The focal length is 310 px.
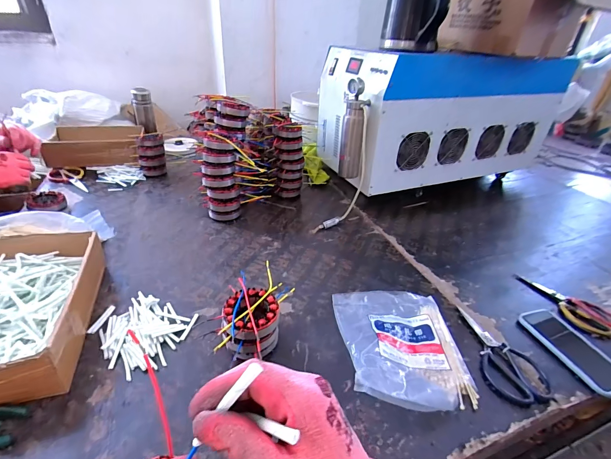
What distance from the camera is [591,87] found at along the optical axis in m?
2.04

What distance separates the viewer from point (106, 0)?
1.50 m

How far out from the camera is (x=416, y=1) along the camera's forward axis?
766mm

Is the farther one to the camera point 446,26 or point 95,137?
point 95,137

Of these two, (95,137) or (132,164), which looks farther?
(95,137)

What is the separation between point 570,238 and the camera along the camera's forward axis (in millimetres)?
934

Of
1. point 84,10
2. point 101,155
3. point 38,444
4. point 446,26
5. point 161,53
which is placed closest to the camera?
point 38,444

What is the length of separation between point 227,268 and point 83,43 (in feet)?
5.26

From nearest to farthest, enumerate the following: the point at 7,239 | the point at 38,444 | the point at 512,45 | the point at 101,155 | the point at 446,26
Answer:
the point at 38,444, the point at 7,239, the point at 512,45, the point at 446,26, the point at 101,155

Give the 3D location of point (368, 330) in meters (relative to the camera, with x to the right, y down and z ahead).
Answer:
(0.107, 0.173, 0.536)

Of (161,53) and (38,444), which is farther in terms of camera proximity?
(161,53)

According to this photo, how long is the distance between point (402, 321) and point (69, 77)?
193.1 centimetres

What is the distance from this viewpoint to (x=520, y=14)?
77.8 cm

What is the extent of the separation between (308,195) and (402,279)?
494 mm

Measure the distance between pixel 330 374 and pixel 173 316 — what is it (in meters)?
0.30

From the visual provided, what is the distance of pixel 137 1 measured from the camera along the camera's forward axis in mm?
1573

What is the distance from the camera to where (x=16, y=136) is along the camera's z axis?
0.75 meters

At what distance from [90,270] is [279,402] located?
562mm

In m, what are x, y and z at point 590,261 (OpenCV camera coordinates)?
(0.755, 0.084, 0.835)

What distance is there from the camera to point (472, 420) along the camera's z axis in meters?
0.46

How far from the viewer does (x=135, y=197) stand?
94.5 cm

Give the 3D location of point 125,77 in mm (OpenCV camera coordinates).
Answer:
(-985, -830, 1721)

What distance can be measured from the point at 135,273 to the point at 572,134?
228.4 cm
